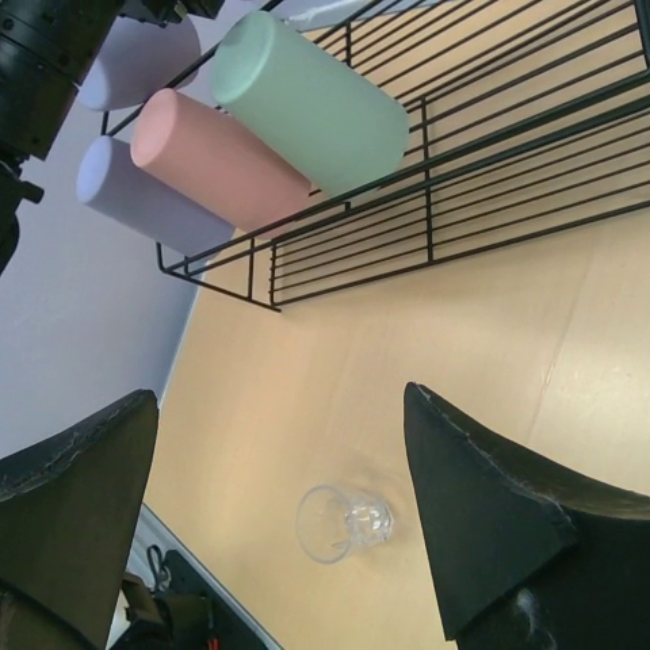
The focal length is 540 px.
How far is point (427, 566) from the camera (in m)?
0.45
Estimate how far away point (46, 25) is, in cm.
27.5
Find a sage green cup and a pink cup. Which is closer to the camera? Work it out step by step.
Sage green cup: pixel (329, 122), depth ≈ 34.1 cm
Pink cup: pixel (188, 145), depth ≈ 37.6 cm
Depths: 34.1 < 37.6
Answer: sage green cup
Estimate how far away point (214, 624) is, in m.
0.61
